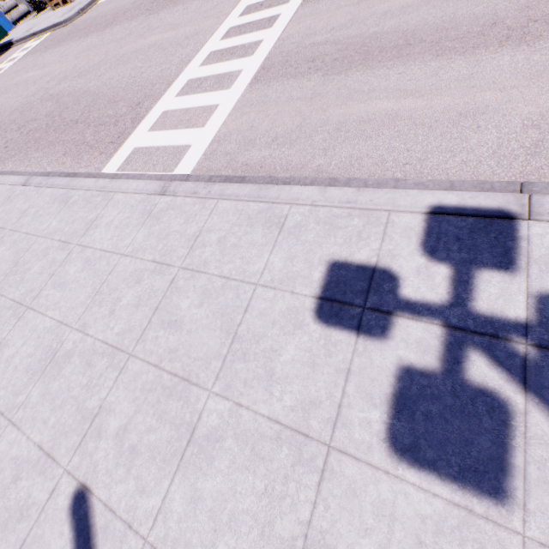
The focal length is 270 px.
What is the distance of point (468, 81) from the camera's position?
4199 millimetres

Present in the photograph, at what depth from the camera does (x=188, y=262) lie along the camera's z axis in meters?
3.82

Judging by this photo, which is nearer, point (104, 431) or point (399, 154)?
point (104, 431)

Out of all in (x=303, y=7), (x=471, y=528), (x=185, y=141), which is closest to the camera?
(x=471, y=528)

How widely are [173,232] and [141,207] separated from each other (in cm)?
113

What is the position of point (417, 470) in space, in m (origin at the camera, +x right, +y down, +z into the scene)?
(1.05, 1.44, 2.02)

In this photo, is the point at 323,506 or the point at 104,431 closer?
the point at 323,506

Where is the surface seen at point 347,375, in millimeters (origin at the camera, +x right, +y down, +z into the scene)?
(662, 909, 2477)

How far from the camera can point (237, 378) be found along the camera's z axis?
2.78 m

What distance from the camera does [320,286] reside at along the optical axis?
299cm

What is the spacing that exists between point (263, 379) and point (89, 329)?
268 centimetres

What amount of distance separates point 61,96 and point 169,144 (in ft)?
29.4

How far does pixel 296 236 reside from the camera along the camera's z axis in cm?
344

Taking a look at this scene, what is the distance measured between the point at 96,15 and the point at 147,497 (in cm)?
2697

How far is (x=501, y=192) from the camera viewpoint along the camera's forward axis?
3.08 meters

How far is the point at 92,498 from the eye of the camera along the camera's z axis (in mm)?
2652

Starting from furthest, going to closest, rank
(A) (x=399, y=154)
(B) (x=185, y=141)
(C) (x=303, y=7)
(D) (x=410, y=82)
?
(C) (x=303, y=7)
(B) (x=185, y=141)
(D) (x=410, y=82)
(A) (x=399, y=154)

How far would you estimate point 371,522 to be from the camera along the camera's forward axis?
77.1 inches

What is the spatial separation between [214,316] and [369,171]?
2946mm

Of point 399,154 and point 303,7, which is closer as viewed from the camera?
point 399,154

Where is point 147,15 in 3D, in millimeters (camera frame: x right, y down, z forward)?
(-6161, -12636, 13367)

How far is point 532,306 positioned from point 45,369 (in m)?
5.50

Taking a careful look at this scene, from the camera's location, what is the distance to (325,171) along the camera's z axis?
13.9ft
